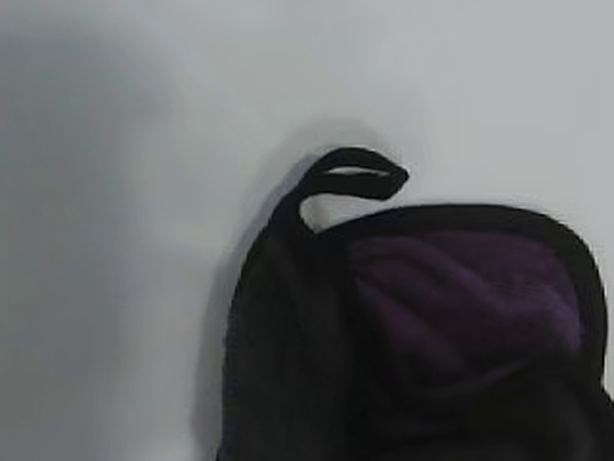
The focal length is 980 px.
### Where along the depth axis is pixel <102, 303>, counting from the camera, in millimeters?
Around 297 millimeters

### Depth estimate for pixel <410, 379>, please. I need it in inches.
Around 10.3 inches

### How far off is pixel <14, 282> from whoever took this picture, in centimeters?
Around 30.4 centimeters

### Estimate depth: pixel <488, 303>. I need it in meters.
Around 0.261 meters

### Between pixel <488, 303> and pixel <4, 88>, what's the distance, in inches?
Around 6.5 inches

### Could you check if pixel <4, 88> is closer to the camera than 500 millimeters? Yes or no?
Yes

